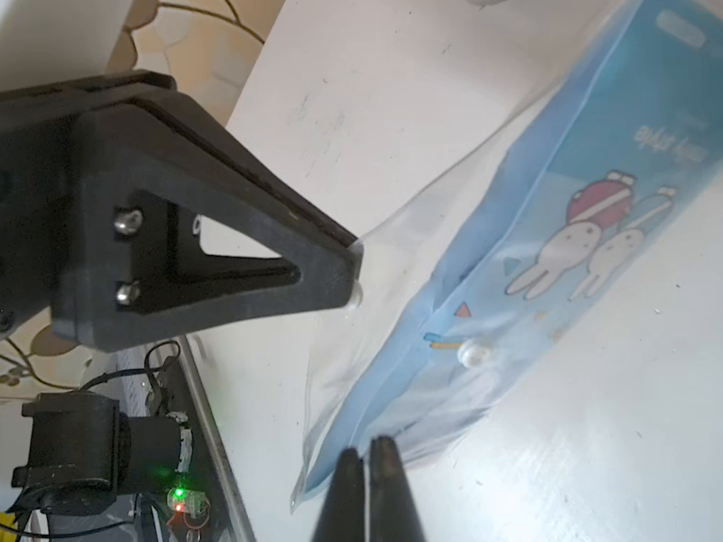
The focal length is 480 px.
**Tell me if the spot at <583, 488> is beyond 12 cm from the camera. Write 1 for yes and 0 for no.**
1

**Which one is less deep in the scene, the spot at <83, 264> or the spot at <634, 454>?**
The spot at <83, 264> is nearer the lens.

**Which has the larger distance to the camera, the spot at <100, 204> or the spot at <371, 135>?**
I think the spot at <371, 135>.

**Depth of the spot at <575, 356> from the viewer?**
25.0 cm from the camera.

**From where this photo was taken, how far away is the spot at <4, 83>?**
It's roughly 11.2 cm from the lens.

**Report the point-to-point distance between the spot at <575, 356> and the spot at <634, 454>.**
Close to 4.5 cm.

